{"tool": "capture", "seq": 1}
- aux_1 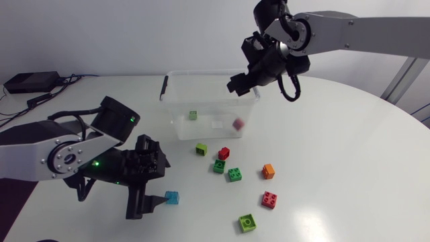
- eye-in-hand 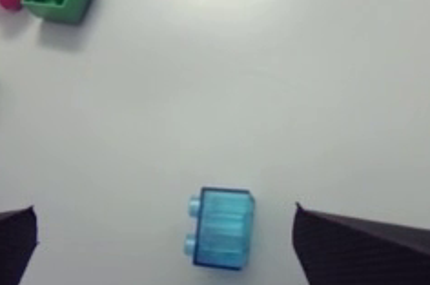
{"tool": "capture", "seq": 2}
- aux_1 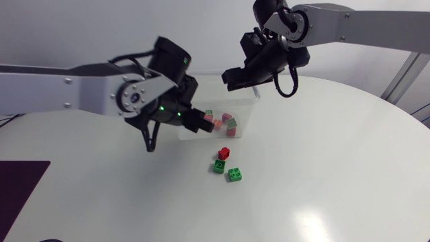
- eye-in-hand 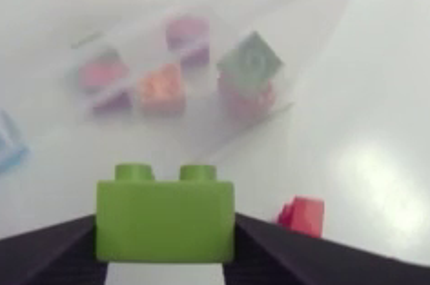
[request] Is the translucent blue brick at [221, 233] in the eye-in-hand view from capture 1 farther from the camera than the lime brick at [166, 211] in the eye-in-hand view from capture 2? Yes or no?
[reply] Yes.
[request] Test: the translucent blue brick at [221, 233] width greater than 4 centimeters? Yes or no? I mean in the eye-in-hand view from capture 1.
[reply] No.
